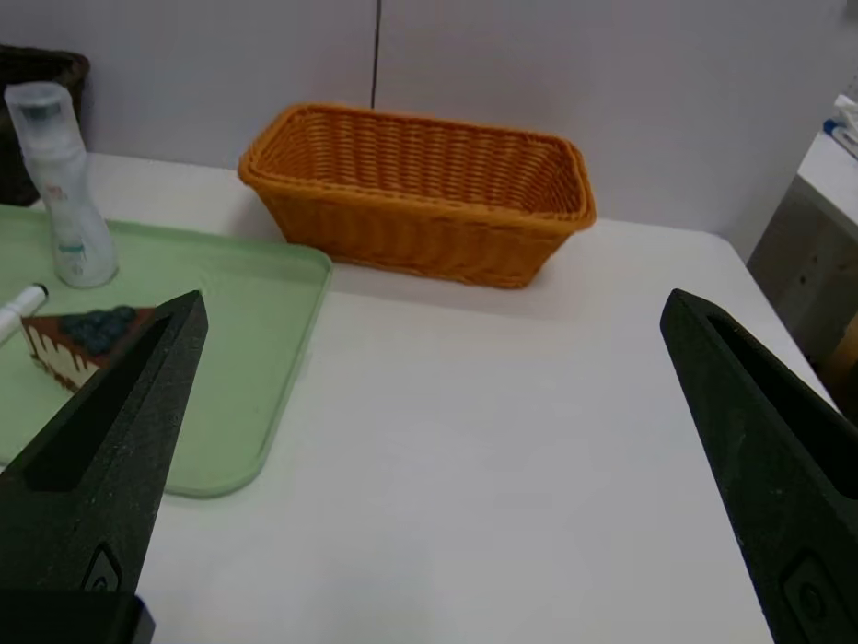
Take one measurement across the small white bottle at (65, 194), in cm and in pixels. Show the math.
Real size ≈ 15.3 cm
Endpoints: (33, 82), (93, 287)
Size in the image = √((93 - 33)² + (287 - 82)²) = 214 px
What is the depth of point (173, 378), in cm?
10.2
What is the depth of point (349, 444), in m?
0.382
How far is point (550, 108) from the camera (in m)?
0.594
